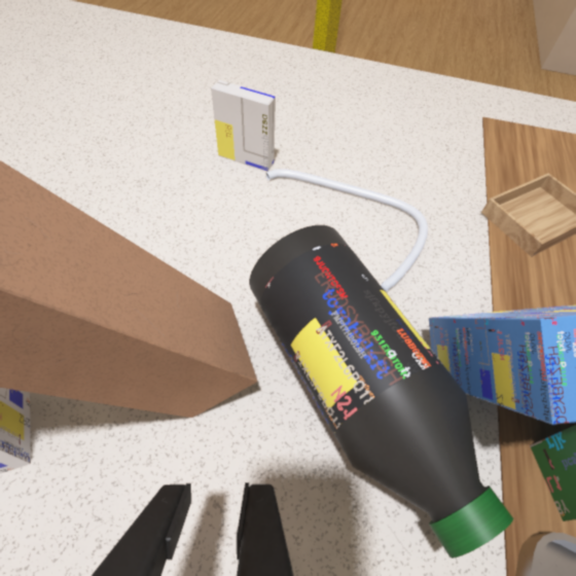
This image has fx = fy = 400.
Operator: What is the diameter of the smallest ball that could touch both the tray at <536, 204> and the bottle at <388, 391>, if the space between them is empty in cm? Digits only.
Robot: 13.6
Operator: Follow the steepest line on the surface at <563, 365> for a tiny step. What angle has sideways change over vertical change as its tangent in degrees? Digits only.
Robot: 59
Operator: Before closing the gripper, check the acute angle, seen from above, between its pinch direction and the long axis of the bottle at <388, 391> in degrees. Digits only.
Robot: 62
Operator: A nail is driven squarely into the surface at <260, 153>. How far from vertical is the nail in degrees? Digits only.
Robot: 90
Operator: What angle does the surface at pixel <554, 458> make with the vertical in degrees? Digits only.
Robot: 0
